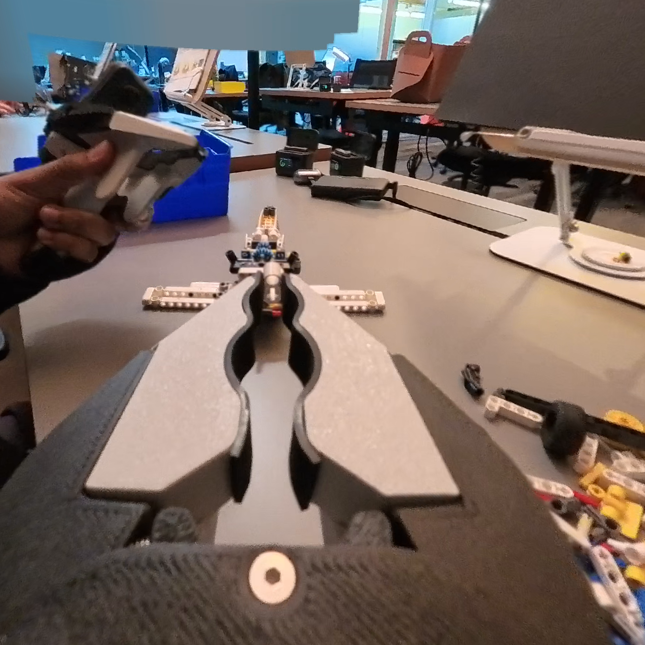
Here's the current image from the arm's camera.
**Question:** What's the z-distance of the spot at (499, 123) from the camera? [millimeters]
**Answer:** 466

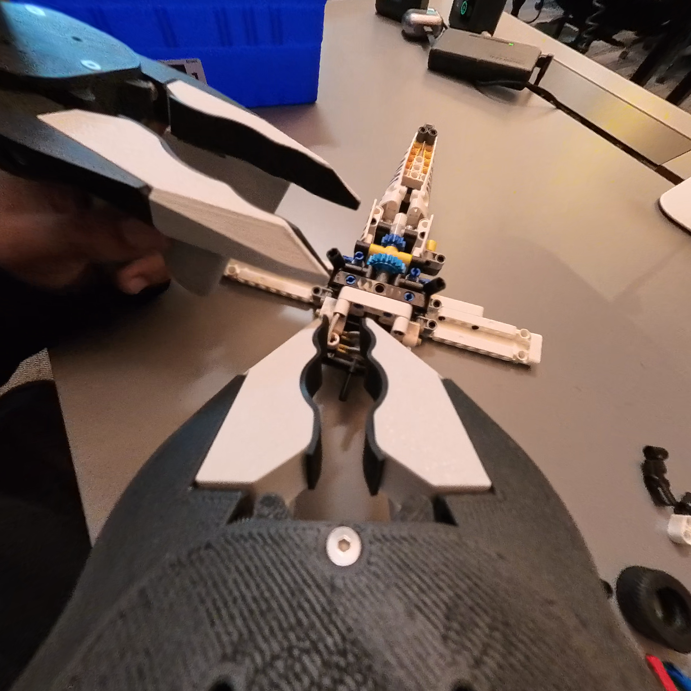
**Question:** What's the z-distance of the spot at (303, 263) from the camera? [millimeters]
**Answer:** 112

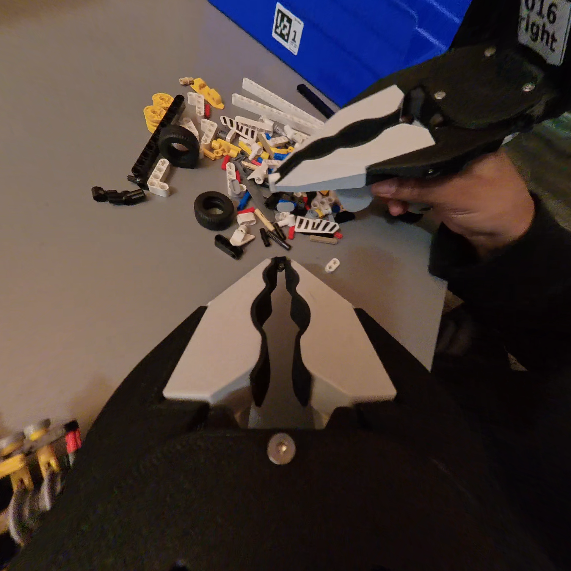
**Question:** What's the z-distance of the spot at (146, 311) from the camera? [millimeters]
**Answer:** 156

